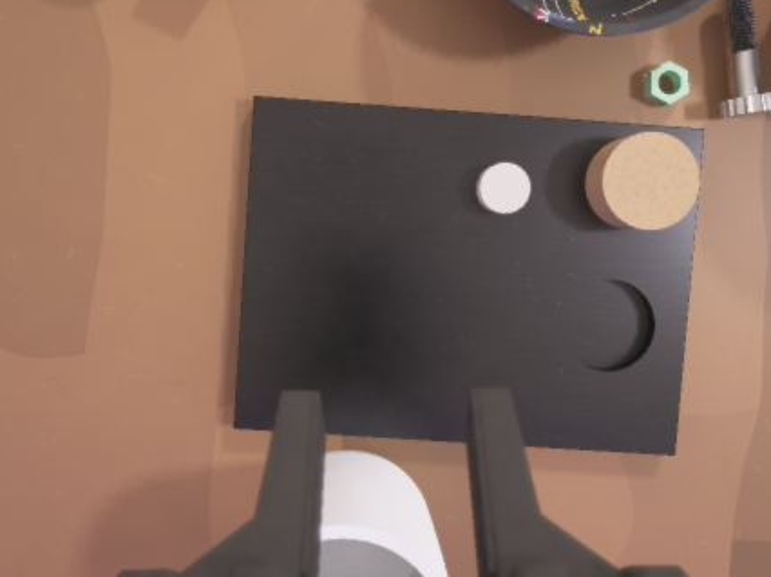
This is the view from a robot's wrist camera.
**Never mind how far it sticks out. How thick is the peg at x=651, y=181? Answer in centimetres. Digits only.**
3.9

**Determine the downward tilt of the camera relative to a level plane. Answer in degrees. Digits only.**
84

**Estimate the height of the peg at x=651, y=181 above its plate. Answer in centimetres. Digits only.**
2.2

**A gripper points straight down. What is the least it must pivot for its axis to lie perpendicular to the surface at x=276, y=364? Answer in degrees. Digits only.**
0

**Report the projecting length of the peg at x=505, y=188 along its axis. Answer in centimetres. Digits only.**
1.0

